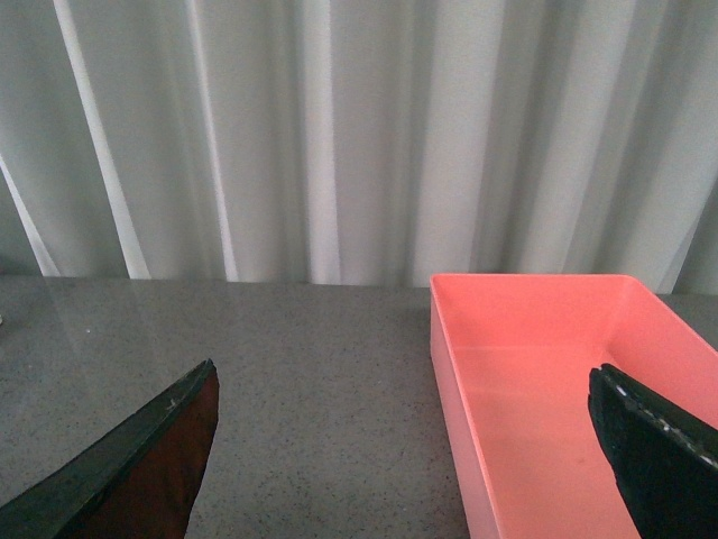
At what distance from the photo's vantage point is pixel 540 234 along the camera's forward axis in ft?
2.169

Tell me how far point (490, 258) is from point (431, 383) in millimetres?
285

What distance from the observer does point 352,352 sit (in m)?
0.567

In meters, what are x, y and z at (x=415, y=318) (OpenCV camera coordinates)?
(0.080, 0.062, 0.634)

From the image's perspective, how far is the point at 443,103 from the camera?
576mm

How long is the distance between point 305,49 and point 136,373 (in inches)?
17.64

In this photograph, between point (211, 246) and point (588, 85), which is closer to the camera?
point (588, 85)

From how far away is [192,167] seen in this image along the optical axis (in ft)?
2.242

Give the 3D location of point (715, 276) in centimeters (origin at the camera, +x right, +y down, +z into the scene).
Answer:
(55.7, 0.3, 69.1)

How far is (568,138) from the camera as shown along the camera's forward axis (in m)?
0.583

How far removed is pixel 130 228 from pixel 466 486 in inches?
23.18

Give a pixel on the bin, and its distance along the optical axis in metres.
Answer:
[537, 394], 0.495 metres

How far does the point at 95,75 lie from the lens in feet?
1.827

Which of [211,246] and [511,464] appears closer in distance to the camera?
[511,464]

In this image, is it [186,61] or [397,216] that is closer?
[186,61]

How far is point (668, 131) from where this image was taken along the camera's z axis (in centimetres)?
58.5

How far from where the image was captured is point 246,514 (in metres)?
0.378

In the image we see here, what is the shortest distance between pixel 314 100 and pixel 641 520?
0.575 metres
